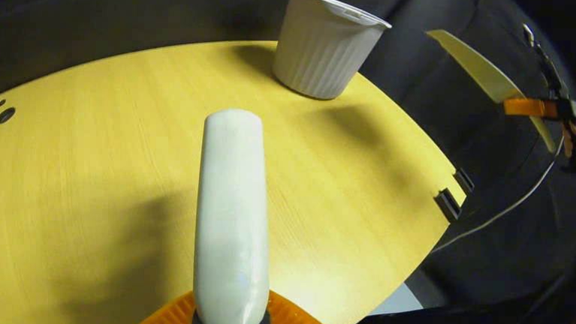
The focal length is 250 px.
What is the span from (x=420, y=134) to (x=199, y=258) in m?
0.669

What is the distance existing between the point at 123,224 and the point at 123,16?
47.3 cm

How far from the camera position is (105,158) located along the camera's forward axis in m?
0.261

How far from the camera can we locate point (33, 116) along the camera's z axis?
0.788 feet

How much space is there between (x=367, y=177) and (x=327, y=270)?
20.0cm

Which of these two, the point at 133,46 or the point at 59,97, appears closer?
the point at 59,97

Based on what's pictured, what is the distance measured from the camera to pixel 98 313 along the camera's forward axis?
0.142 meters

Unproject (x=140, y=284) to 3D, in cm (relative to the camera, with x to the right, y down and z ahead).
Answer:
(-14.9, 14.8, 18.6)

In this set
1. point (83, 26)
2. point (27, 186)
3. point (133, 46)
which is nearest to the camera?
point (27, 186)

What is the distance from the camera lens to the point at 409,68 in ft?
2.302

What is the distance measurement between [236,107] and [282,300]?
365 mm

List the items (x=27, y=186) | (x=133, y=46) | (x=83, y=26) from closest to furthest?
(x=27, y=186), (x=83, y=26), (x=133, y=46)

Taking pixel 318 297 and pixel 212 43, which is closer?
pixel 318 297

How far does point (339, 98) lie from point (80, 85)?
0.564 metres

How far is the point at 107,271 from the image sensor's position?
0.177m

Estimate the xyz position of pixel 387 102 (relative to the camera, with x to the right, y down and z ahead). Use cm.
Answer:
(29.5, -19.5, 63.9)

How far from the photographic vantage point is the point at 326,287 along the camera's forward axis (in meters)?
0.262

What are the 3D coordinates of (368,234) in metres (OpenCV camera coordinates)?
(0.127, 0.118, 0.335)

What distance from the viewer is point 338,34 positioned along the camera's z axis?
35.1cm

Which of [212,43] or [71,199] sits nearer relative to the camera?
[71,199]

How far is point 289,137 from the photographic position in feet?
1.318

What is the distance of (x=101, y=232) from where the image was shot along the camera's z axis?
200mm

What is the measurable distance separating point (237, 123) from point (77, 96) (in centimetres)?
40.3
